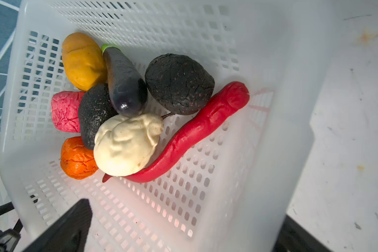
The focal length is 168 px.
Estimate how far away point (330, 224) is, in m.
0.150
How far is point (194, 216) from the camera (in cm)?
20.4
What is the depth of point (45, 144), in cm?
29.6
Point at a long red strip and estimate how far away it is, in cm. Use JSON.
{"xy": [193, 135], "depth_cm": 18.3}
